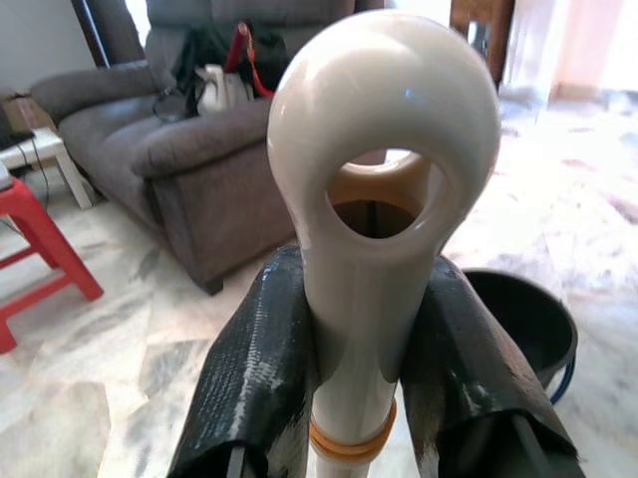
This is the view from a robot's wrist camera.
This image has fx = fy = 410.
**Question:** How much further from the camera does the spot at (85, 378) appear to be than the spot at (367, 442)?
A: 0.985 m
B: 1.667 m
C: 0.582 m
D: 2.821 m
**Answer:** A: 0.985 m

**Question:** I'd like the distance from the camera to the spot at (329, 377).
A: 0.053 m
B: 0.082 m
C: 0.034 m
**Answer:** B: 0.082 m

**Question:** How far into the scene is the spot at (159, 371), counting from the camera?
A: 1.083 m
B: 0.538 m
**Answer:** A: 1.083 m

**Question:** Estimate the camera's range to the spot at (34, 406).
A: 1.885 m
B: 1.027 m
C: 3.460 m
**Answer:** B: 1.027 m

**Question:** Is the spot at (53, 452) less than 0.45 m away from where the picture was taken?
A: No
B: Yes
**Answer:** A: No

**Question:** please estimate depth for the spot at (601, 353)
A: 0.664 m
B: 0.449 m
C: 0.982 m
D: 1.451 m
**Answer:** C: 0.982 m

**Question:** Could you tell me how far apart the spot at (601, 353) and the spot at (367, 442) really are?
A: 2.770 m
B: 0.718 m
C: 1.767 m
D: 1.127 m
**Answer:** D: 1.127 m

